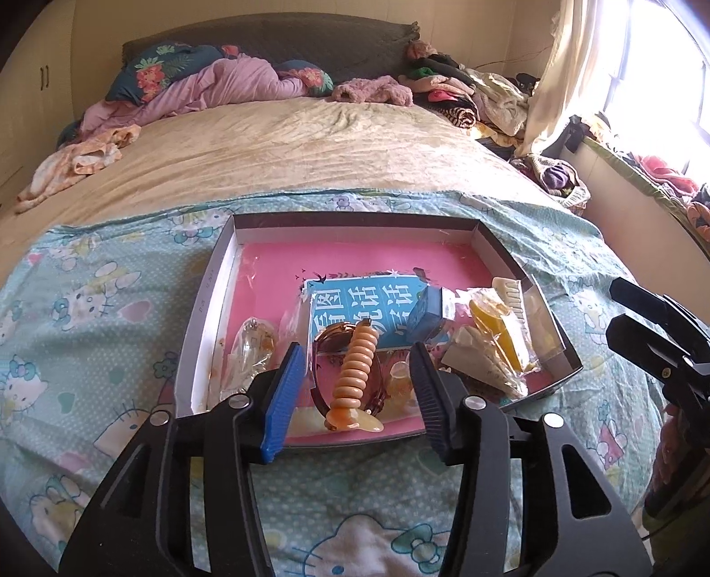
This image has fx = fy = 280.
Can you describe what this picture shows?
Black gripper jaws reach toward a shallow box of small items on a bed, with clothes and bedding piled up behind it.
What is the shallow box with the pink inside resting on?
It is resting on a blue patterned cloth on the bed.
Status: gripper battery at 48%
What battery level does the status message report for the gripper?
The gripper battery is at 48%.
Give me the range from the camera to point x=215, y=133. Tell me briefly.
That's 62.2 centimetres.
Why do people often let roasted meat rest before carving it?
Resting helps the meat keep more of its juices when it is cut.
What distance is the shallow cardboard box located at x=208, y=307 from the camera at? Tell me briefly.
About 19.6 centimetres.
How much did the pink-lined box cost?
The photo can't tell me that.
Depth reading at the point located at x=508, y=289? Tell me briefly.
I'd estimate 21.7 centimetres.
